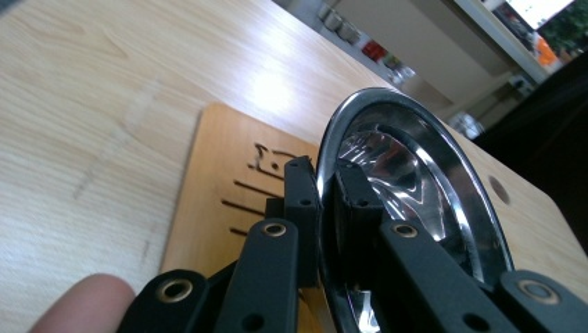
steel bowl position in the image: x=409, y=181
